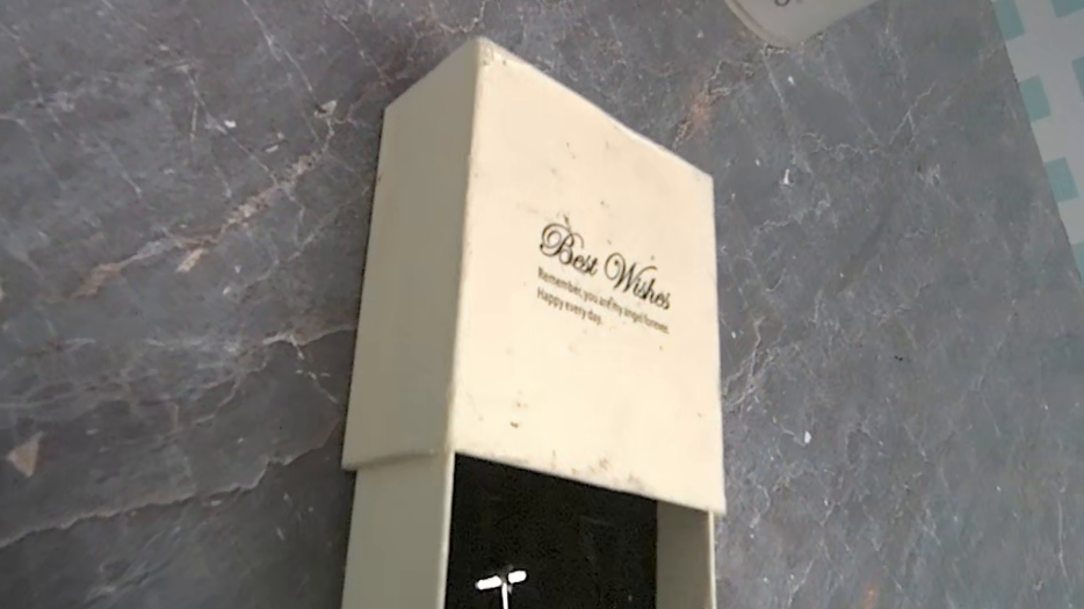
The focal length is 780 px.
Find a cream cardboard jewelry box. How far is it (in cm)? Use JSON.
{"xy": [541, 360], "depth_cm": 14.6}
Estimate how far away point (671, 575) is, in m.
0.174
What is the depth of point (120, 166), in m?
0.142
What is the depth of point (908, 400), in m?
0.322
